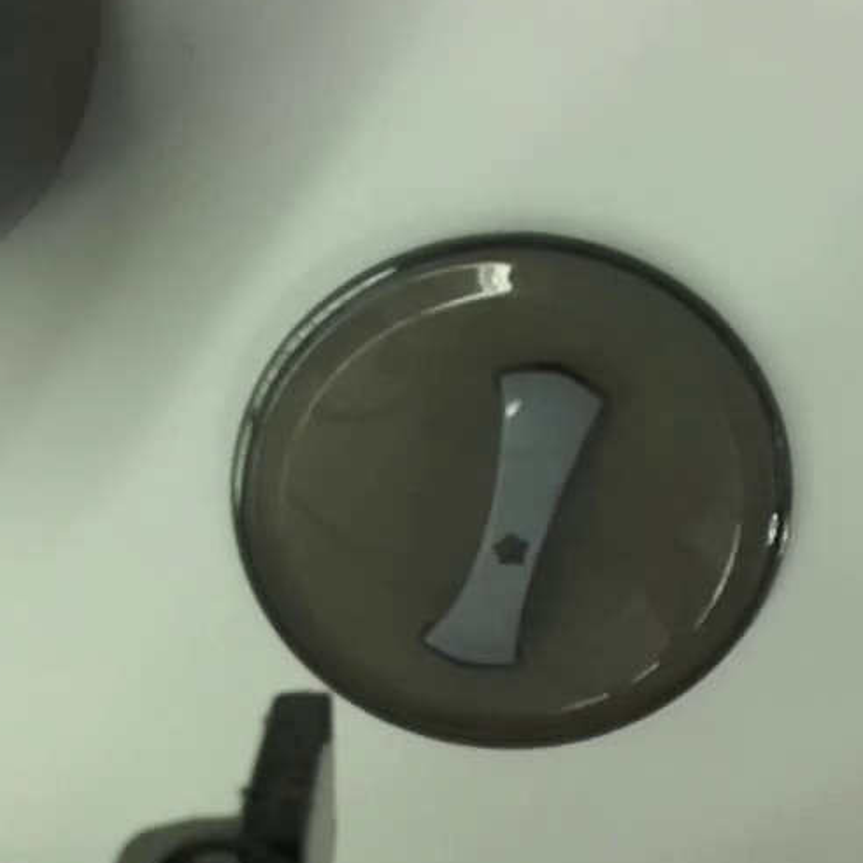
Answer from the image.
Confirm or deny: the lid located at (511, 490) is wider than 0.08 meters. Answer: Yes
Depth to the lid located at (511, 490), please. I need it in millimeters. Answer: Around 258 millimeters.
